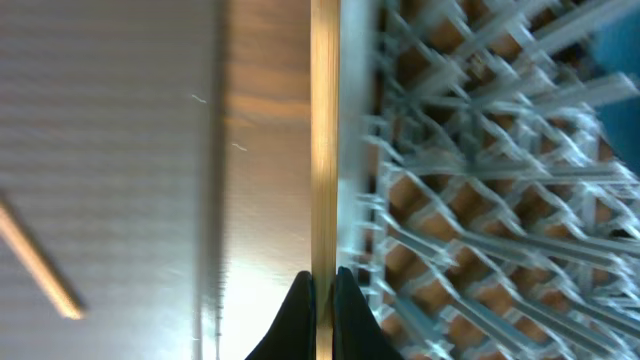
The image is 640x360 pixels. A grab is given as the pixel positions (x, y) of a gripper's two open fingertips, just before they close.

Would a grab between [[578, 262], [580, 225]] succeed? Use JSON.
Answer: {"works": false, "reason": "slips"}

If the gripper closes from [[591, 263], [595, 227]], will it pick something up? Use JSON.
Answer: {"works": true}

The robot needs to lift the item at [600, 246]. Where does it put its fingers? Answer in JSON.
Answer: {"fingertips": [[595, 273], [610, 220]]}

